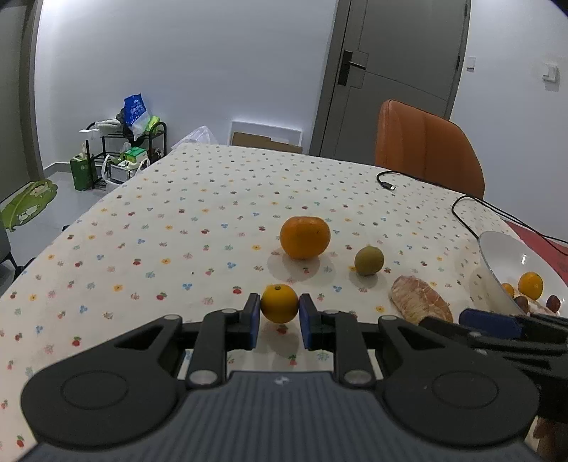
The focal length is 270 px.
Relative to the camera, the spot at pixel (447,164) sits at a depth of 65.8 centimeters.
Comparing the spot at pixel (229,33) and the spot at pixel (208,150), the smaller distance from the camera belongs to the spot at pixel (208,150).
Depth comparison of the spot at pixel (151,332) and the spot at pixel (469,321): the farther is the spot at pixel (469,321).
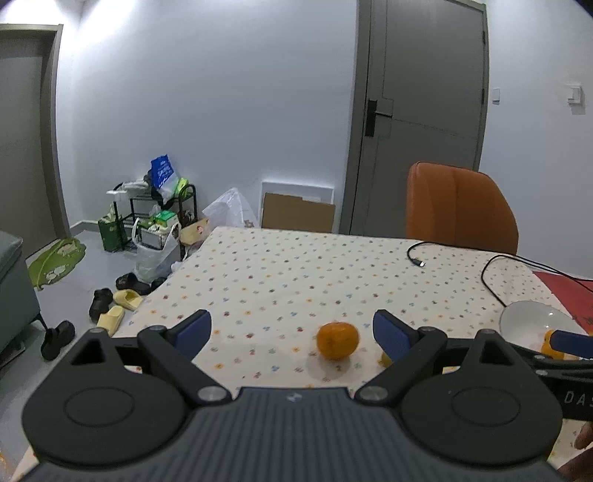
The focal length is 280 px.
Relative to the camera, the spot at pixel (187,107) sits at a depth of 157.5 centimeters.
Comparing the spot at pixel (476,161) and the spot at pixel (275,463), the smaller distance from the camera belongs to the spot at pixel (275,463).
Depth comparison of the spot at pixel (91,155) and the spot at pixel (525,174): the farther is the spot at pixel (91,155).
